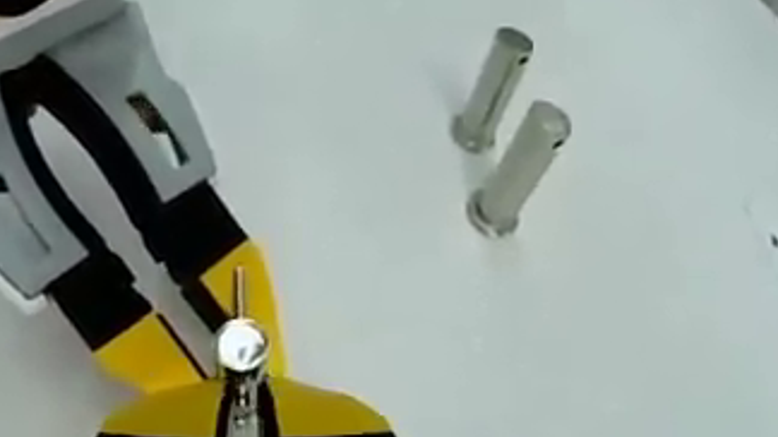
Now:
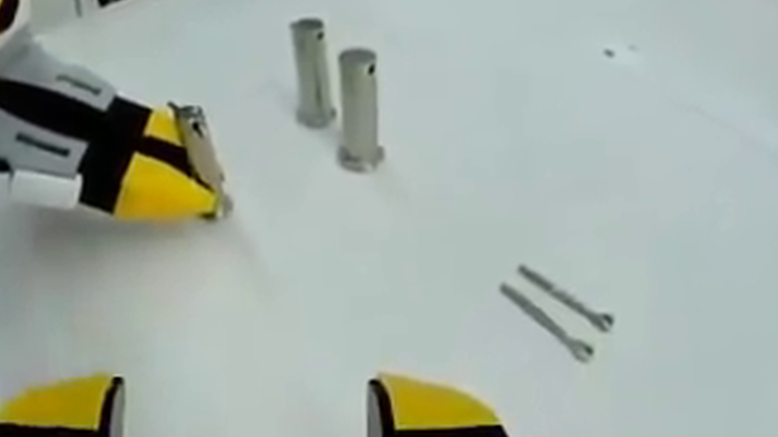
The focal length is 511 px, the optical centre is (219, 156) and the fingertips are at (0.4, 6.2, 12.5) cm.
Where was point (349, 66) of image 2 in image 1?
[537, 119]
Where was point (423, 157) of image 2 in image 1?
[549, 255]
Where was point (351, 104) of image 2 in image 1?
[517, 160]
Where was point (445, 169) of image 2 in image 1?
[565, 284]
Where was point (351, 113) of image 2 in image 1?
[511, 169]
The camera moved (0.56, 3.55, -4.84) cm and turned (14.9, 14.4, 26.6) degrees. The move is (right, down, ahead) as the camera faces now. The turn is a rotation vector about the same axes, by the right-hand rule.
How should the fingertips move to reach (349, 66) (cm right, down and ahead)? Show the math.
Same point in image 1: (537, 119)
Lens distortion: too large to triangulate
Depth: about 24.1 cm
Right of the camera: about 6.3 cm
Down from the camera: about -4.4 cm
Offset = (right, down, depth) - fingertips = (6.3, -4.4, 24.1) - (0.4, 6.2, 12.5) = (5.9, -10.6, 11.6) cm
Would the fingertips close on that exact spot? no
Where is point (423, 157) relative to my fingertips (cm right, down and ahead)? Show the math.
Same point in image 1: (549, 255)
Lens distortion: too large to triangulate
Depth: about 26.8 cm
Right of the camera: about 11.3 cm
Down from the camera: about 0.0 cm
Offset = (right, down, depth) - fingertips = (11.3, 0.0, 26.8) - (0.4, 6.2, 12.5) = (10.9, -6.2, 14.3) cm
Would the fingertips close on that exact spot? no
